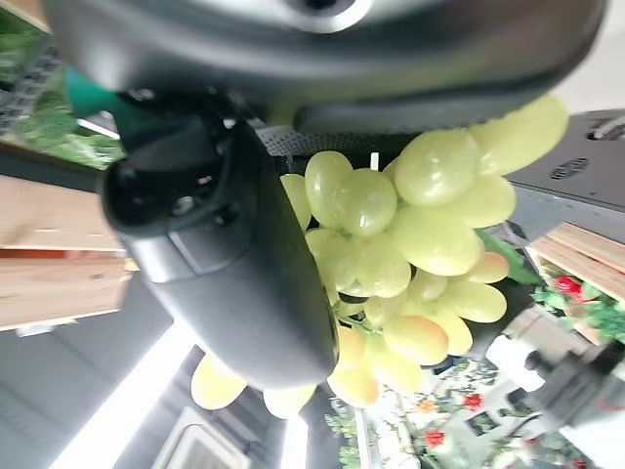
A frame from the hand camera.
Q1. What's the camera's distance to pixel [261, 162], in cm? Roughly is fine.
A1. 6 cm

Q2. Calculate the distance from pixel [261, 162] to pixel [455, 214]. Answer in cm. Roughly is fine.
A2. 7 cm

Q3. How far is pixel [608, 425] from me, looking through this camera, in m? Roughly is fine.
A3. 0.21 m

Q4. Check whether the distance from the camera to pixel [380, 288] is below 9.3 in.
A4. yes

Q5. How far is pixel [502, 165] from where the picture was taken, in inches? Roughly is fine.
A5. 4 in

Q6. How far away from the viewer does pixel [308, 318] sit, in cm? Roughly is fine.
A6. 8 cm

